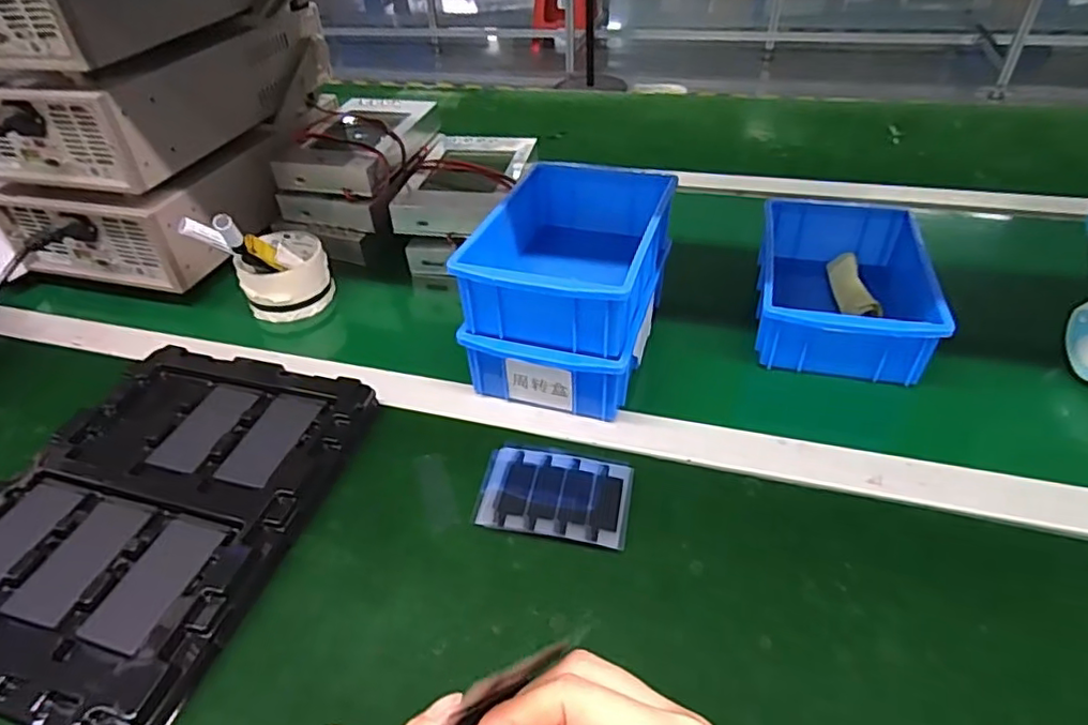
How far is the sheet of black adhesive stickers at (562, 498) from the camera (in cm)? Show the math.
Edges: (482, 483), (628, 508)
True size: about 10.3 cm
Size in pixels = sqrt((628 - 482)^2 + (508 - 483)^2) = 148 px
Focal length: about 640 px
Depth = focal length * true size / size in pixels = 640 * 10.3 / 148 = 44.5 cm
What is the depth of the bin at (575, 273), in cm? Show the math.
Edges: (447, 261), (665, 260)
True size: about 18.0 cm
Size in pixels = sqrt((665 - 447)^2 + (261 - 260)^2) = 218 px
Depth = focal length * true size / size in pixels = 640 * 18.0 / 218 = 52.8 cm
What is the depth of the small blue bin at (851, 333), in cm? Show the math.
Edges: (756, 314), (954, 316)
True size: about 17.7 cm
Size in pixels = sqrt((954 - 756)^2 + (316 - 314)^2) = 198 px
Depth = focal length * true size / size in pixels = 640 * 17.7 / 198 = 57.2 cm
